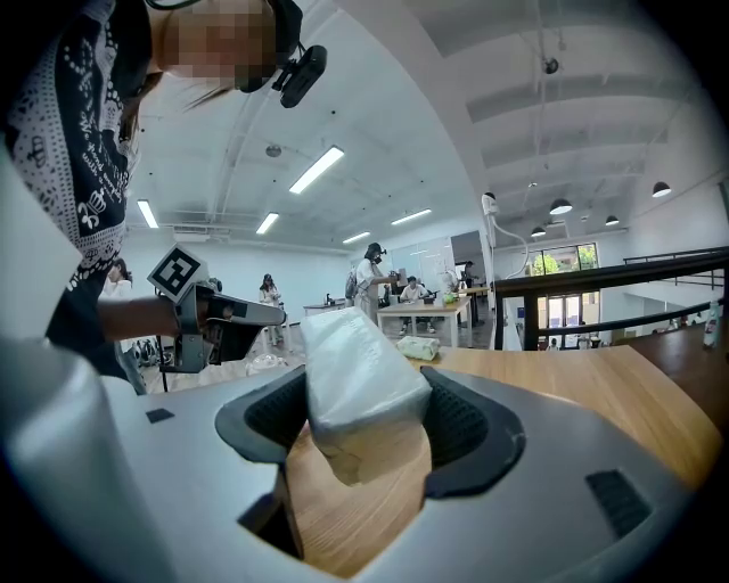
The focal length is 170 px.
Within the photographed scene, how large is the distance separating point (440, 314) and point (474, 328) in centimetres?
190.5

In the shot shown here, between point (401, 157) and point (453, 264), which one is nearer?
point (401, 157)

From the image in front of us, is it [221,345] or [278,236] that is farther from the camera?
[278,236]

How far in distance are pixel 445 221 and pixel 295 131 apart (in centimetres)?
441.7

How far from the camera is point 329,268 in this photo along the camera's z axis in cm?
629.6

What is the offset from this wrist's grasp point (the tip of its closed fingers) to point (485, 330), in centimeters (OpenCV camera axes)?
(213.9, 72.8, 253.9)

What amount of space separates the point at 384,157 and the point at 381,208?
2328mm

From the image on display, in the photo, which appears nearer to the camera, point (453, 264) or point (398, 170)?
point (398, 170)

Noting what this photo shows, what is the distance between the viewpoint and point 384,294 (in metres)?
5.66

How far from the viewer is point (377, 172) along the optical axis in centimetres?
357.4

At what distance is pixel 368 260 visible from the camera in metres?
2.28

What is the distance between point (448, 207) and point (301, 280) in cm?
518.9

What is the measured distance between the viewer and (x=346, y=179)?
3.69 meters

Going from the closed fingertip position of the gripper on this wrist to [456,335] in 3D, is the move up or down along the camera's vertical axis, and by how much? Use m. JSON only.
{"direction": "down", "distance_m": 0.413}

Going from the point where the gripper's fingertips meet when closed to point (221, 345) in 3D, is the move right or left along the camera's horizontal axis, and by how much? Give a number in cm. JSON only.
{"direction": "left", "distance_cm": 21.5}

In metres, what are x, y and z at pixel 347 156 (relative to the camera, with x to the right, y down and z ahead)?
(-0.337, -2.573, 2.937)

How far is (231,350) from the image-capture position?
0.22 metres

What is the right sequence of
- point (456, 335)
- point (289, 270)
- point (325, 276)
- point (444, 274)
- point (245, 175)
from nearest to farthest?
point (456, 335)
point (444, 274)
point (245, 175)
point (289, 270)
point (325, 276)

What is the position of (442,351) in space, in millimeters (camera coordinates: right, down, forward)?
(317, 265, 650)

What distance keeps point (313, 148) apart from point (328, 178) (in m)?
0.98

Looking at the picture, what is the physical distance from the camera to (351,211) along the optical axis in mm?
5380

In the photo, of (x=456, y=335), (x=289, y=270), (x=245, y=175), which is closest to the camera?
(x=456, y=335)

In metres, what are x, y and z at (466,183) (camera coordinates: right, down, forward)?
(2.788, -2.831, 3.947)

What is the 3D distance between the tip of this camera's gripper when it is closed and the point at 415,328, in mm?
2836

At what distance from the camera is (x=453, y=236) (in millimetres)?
4641

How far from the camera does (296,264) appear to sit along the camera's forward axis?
18.307 feet

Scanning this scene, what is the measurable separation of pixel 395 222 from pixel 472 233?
220.5cm
